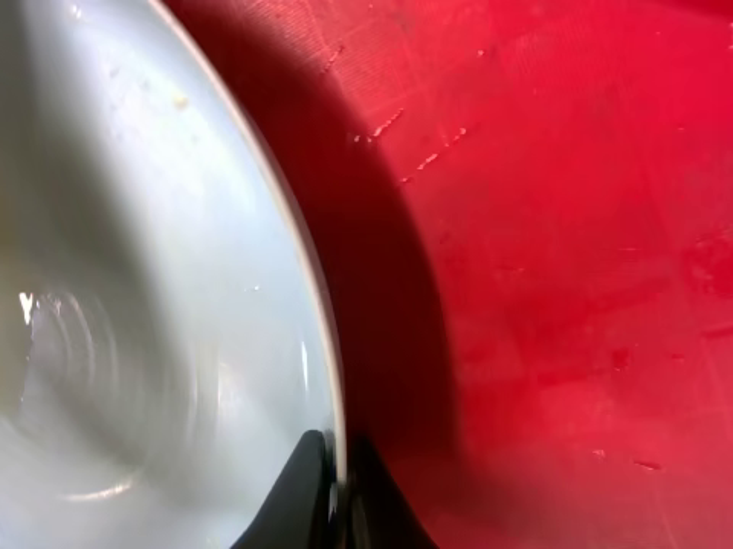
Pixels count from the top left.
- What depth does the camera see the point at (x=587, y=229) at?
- 7.7 cm
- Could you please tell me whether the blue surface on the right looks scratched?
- It's red, and yes, it looks scratched.
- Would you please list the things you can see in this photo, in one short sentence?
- There is a shiny whitish dish, a scuffed red surface, and the dark tips of a gripper at the dish's rim.
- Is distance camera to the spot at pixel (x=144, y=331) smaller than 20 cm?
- yes
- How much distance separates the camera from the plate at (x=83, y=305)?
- 10.8 cm
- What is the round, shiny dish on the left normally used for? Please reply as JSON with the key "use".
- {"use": "holding or serving food"}
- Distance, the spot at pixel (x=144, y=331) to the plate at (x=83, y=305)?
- 1.8 cm
